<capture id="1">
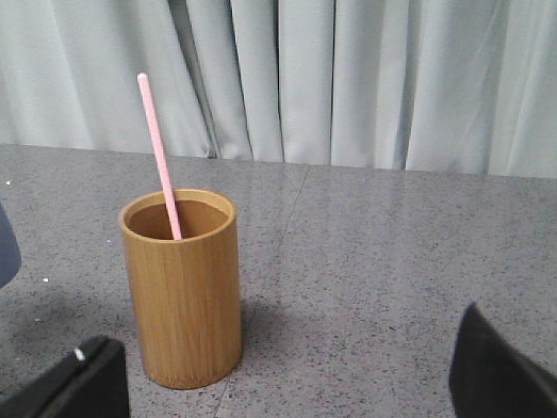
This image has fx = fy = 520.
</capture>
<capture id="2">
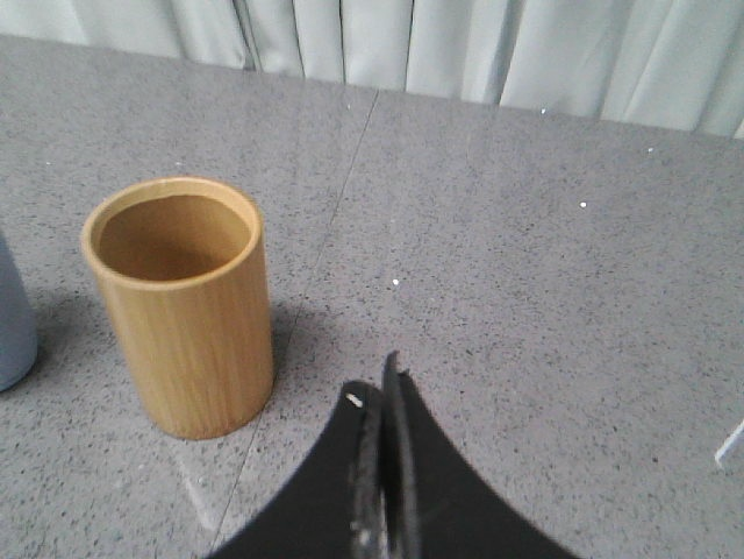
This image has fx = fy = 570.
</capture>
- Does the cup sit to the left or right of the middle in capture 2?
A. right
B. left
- B
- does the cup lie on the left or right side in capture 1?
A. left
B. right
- A
